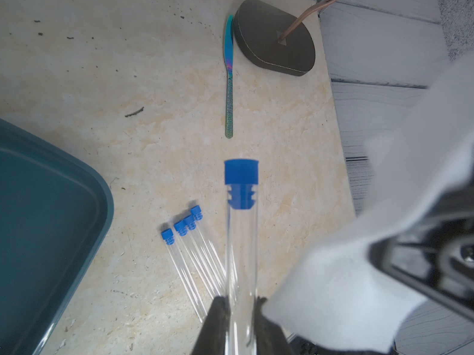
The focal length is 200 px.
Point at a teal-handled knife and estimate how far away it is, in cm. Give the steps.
Location: (229, 46)
Edges: (228, 16), (228, 138)
Size in the image = 138 − 16 = 122 px
True size ≈ 22.0 cm
Depth = focal length × true size / size in the image = 200 × 22.0 / 122 = 36.1 cm
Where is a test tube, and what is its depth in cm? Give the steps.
Location: (241, 194)
Edges: (227, 258), (256, 258)
Size in the image = 256 − 227 = 29 px
True size ≈ 1.2 cm
Depth = focal length × true size / size in the image = 200 × 1.2 / 29 = 8.3 cm
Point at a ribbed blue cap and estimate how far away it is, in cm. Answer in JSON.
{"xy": [180, 225], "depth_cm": 30.4}
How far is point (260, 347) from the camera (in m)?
0.070
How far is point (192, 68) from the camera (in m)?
0.342
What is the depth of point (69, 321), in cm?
23.5
